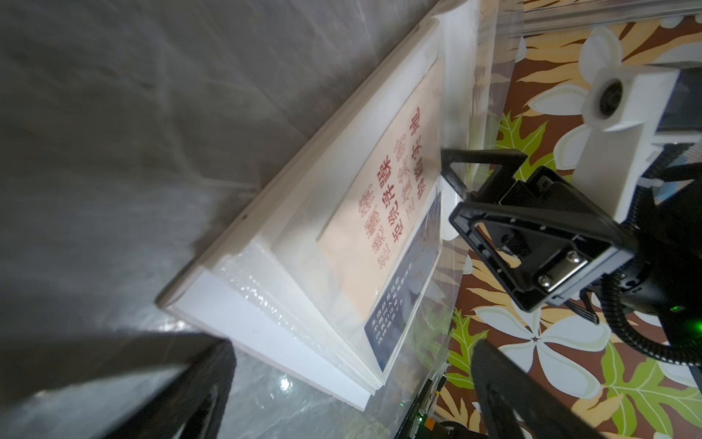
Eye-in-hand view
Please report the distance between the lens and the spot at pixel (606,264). 13.8 cm
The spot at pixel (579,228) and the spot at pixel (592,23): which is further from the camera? the spot at pixel (592,23)
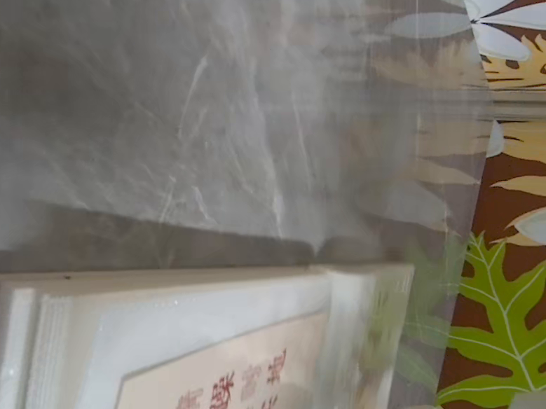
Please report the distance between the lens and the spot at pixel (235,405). 20.0 cm
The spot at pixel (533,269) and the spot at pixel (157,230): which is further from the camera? the spot at pixel (533,269)
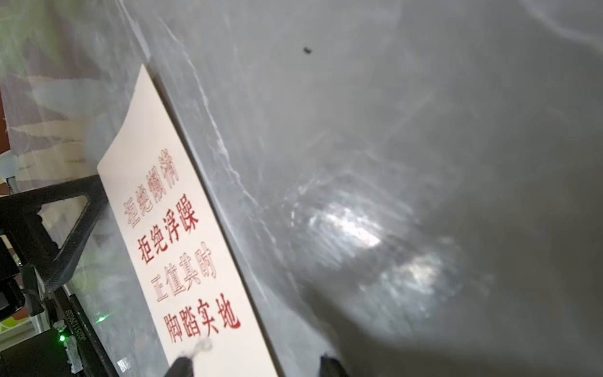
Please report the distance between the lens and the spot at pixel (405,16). 6.7 cm
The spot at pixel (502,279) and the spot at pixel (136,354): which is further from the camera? the spot at pixel (136,354)
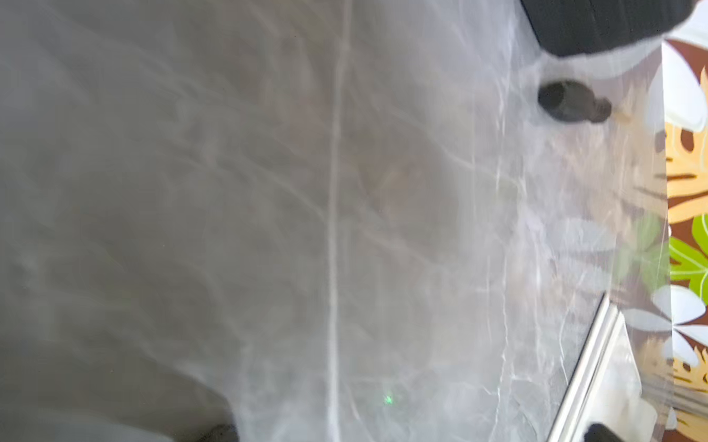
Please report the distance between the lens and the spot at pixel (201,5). 9.1 cm
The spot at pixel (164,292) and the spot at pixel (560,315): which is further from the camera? the spot at pixel (560,315)
